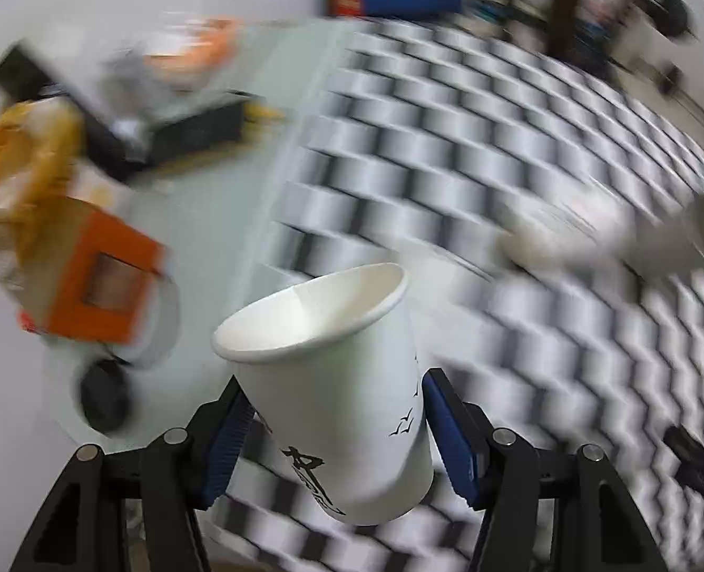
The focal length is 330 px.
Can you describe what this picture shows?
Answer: A gripper with two black and blue fingers holds a white paper cup above a black-and-white patterned surface, with blurry clutter on a pale surface to the left.
Work out whether the spot @ (167, 124) or the spot @ (336, 382) is the more distant one.
Answer: It would be the spot @ (167, 124).
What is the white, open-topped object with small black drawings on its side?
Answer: It is a paper cup.
Kindly provide the distance between the spot @ (336, 382) and the spot @ (167, 124).
Answer: Roughly 41.7 cm.
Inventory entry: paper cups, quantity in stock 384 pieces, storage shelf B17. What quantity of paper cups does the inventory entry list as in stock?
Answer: 384 pieces
